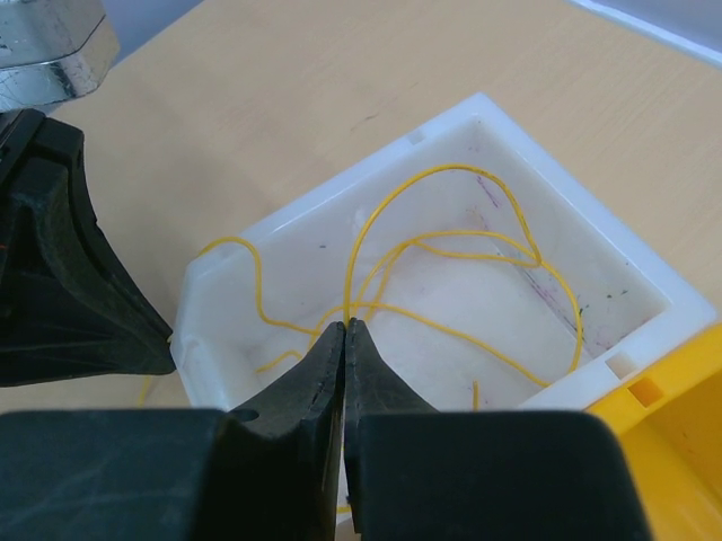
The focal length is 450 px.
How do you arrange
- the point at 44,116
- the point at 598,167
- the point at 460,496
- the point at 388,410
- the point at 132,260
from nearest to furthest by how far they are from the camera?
the point at 460,496 → the point at 388,410 → the point at 44,116 → the point at 598,167 → the point at 132,260

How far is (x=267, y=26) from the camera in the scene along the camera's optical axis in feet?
1.173

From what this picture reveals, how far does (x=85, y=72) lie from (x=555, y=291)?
193 mm

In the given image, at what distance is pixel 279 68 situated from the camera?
1.095ft

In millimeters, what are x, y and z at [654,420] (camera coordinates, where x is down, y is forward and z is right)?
(60, 179, 118)

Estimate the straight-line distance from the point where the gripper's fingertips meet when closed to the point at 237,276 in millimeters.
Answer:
61

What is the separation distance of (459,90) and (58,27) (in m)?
0.239

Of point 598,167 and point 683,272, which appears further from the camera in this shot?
point 598,167

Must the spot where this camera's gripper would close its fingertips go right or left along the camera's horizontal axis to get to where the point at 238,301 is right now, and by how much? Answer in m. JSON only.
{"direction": "left", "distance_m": 0.050}

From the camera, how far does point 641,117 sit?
10.14 inches

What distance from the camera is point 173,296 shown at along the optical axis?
0.268 metres

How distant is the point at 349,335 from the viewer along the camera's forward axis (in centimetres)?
12.8

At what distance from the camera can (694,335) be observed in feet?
0.437

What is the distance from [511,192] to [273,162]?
0.545ft

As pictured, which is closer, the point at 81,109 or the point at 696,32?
the point at 696,32

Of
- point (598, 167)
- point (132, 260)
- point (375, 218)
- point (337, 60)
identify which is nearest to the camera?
point (375, 218)

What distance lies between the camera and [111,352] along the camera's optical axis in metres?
0.200

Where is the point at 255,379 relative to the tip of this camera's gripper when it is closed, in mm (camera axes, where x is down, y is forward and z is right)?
(35, 78, -50)

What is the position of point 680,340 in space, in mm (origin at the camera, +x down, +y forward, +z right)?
(20, 133, 96)

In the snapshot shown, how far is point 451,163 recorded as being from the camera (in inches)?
7.60

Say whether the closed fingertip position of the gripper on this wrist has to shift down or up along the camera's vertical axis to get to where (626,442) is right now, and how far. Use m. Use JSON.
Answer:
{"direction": "down", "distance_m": 0.053}

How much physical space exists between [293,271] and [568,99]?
203 mm

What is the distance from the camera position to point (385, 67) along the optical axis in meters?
0.313

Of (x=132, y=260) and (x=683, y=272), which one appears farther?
(x=132, y=260)

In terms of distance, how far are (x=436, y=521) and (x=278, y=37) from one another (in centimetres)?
38.5

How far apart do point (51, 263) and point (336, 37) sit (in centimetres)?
27.1

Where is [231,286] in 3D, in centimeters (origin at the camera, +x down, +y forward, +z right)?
(0.6, 18.7, -5.5)
